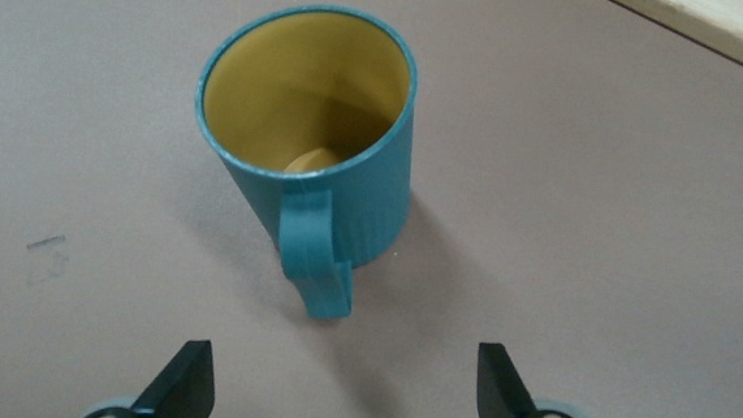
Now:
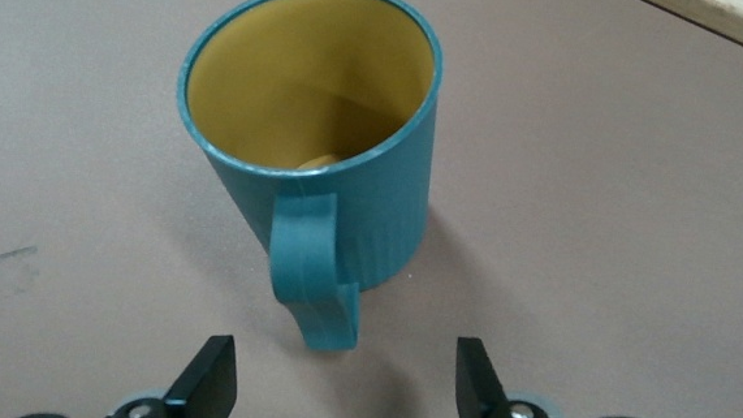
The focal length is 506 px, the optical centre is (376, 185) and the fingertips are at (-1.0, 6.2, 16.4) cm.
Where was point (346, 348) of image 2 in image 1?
[342, 316]
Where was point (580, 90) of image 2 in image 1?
[547, 84]
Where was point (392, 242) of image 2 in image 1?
[379, 227]
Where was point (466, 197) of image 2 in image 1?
[444, 183]
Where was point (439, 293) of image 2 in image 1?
[421, 268]
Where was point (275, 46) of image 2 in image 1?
[274, 59]
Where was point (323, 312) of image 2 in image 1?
[322, 287]
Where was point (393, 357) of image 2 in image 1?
[382, 323]
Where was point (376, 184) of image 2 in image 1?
[365, 180]
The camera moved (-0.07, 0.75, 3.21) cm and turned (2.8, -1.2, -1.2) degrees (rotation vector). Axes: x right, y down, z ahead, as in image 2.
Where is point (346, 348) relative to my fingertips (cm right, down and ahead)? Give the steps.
In image 1: (342, 316)
Lens distortion: small
With the camera's turn undone = (342, 316) rotated by (-2.8, 1.2, 1.2) degrees = (349, 342)
Shift in y = 342 - 348 = -6 px, too small to triangulate
Depth ≈ 18.7 cm
Right of the camera = (x - centre x) × depth / focal length = (346 - 376) × 18.7 / 506 = -1.1 cm
Down from the camera = (y - centre y) × depth / focal length = (348 - 185) × 18.7 / 506 = 6.0 cm
Offset = (right, down, depth) - fingertips = (-1.1, 6.0, 18.7) - (-1.0, 6.2, 16.4) = (-0.1, -0.2, 2.3) cm
Between the fingers? no
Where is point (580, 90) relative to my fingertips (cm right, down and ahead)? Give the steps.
In image 1: (547, 84)
Lens distortion: small
With the camera's turn undone = (547, 84) rotated by (-2.8, 1.2, 1.2) degrees = (559, 113)
Shift in y = 113 - 90 = 23 px
Pixels from centre = 113 - 185 = -72 px
Depth = (focal length × move down - pixels from centre × move ahead) / shift = (506 × 0.75 - (-72) × 3.21) / 23 = (379.5 - (-231.12)) / 23 = 610.62 / 23 = 26.5 cm
Right of the camera = (x - centre x) × depth / focal length = (580 - 376) × 26.5 / 506 = 10.7 cm
Down from the camera = (y - centre y) × depth / focal length = (90 - 185) × 26.5 / 506 = -5.0 cm
Offset = (right, down, depth) - fingertips = (10.7, -5.0, 26.5) - (-1.0, 6.2, 16.4) = (11.7, -11.2, 10.1) cm
Between the fingers? no
